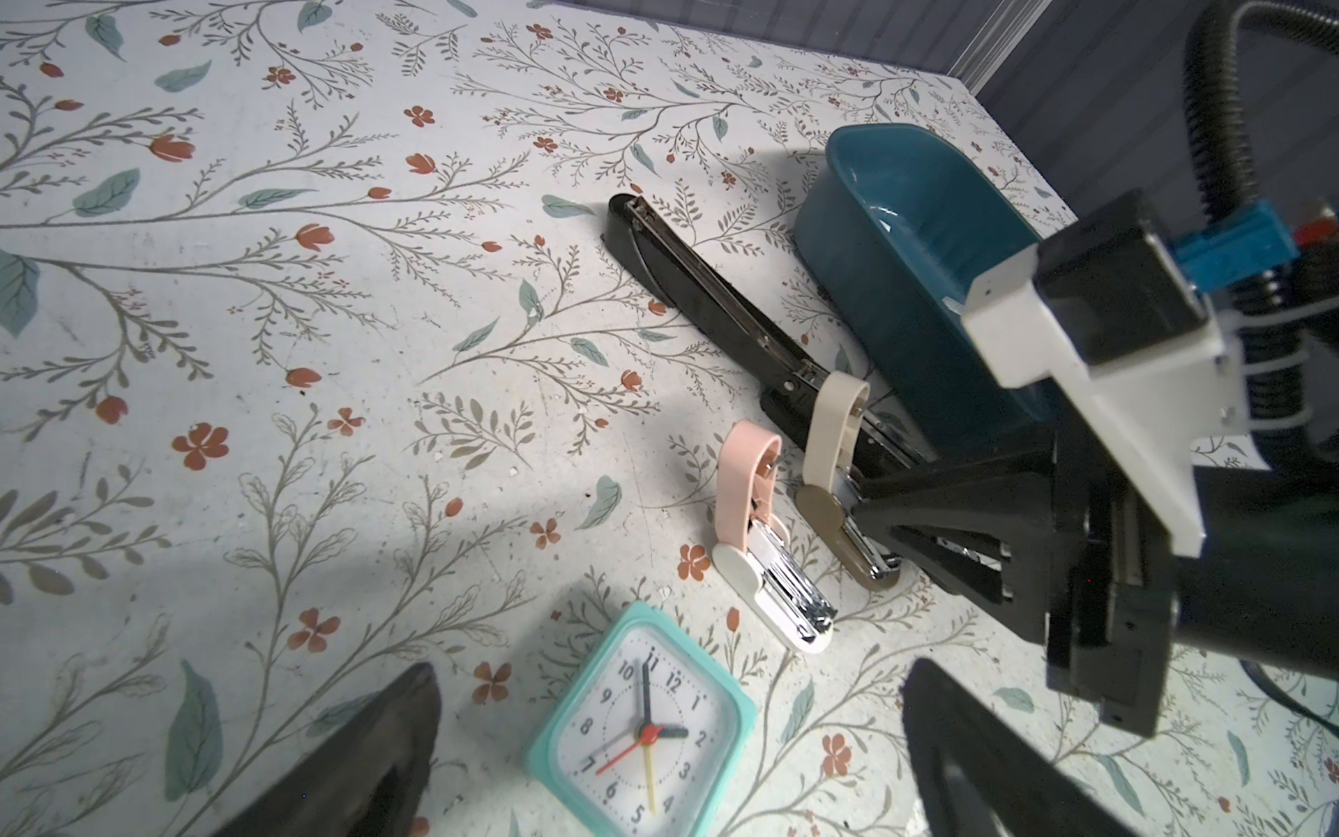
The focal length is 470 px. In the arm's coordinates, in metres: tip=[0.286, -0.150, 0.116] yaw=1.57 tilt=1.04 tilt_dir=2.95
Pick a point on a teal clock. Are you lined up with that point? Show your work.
Teal clock: at (639, 745)
Where the gripper would land if lowered vertically: (592, 705)
Offset right in the picture ≈ 0.015 m
Offset up in the picture ≈ -0.011 m
Picture right, in the arm's axes = (cos(yaw), sin(yaw)) = (cos(1.57), sin(1.57)) = (0.001, 1.000)
Picture up, in the arm's axes = (-sin(yaw), cos(yaw)) = (-1.000, 0.001)
Move = offset right × picture right + offset up × picture up = 0.015 × (0.001, 1.000) + (-0.011) × (-1.000, 0.001) = (0.011, 0.015) m
Target = tip + move = (0.286, -0.150) + (0.011, 0.015) = (0.297, -0.135) m
Distance to move = √(0.011² + 0.015²) = 0.019 m
Lined up (within 0.02 m)? 0.019 < 0.02, so yes
